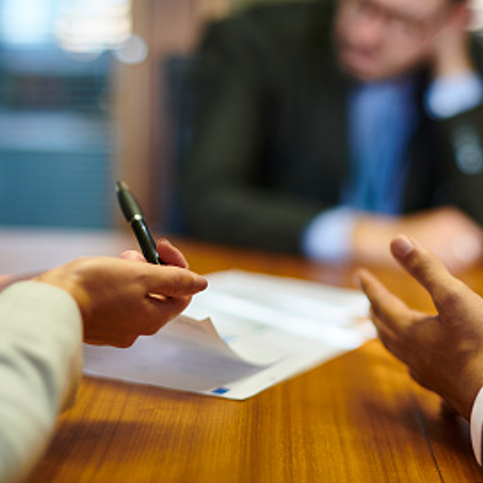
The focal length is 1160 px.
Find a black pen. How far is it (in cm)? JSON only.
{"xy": [137, 222], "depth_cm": 91.9}
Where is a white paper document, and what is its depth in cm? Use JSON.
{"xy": [240, 338], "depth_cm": 101.5}
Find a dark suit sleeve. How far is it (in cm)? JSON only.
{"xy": [237, 148], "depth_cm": 195.8}
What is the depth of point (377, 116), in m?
2.04
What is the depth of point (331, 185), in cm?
199.6
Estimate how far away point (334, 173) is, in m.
1.98
